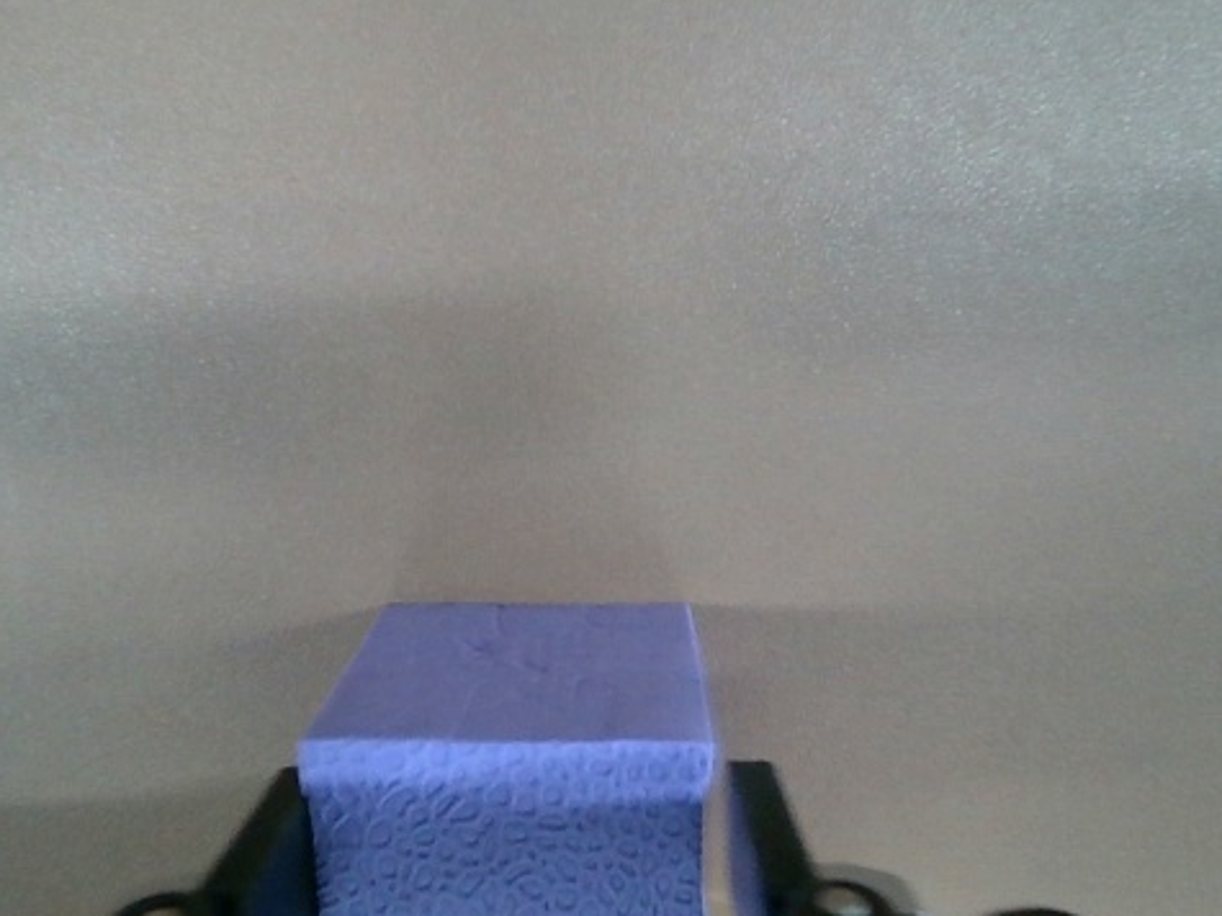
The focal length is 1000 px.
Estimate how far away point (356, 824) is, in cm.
13.7
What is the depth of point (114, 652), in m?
0.20
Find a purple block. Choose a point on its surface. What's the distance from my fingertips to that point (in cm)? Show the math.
Where the fingertips would meet: pixel (527, 804), depth ≈ 16.4 cm
Purple block: pixel (510, 757), depth ≈ 13.6 cm
Forward = object depth - fingertip depth = 13.6 - 16.4 = -2.8 cm
Right of the fingertips ≈ 0.0 cm
Down from the fingertips ≈ -1.6 cm
Total distance = sqrt(forward^2 + right^2 + down^2) = sqrt((-2.8)^2 + 0.0^2 + (-1.6)^2) = 3.2 cm
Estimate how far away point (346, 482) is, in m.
0.19
